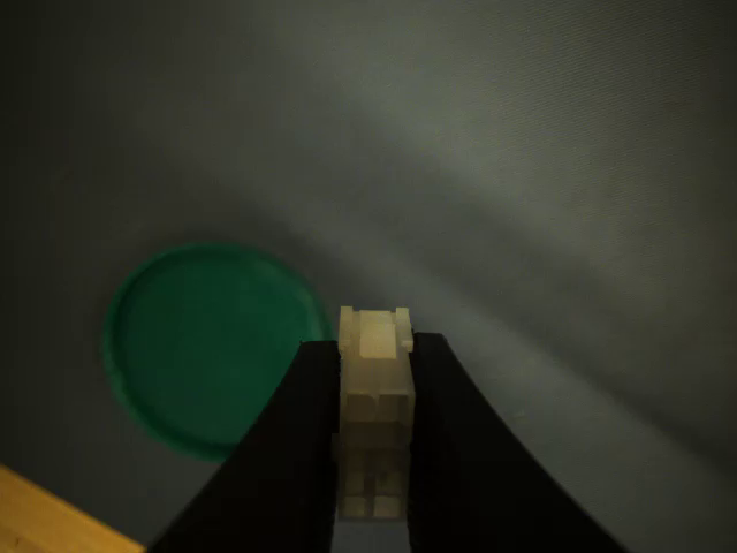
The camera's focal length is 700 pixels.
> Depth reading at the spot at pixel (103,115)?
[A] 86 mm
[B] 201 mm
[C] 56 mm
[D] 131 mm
[B] 201 mm
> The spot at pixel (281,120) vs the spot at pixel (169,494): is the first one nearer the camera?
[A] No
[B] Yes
[B] Yes
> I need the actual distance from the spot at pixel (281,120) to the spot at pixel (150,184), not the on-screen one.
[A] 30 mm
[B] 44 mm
[B] 44 mm
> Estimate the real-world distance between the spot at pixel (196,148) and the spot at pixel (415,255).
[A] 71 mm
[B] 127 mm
[A] 71 mm
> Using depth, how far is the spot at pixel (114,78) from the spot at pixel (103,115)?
11 mm
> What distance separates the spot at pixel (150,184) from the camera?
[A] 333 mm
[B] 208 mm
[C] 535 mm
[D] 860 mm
[B] 208 mm
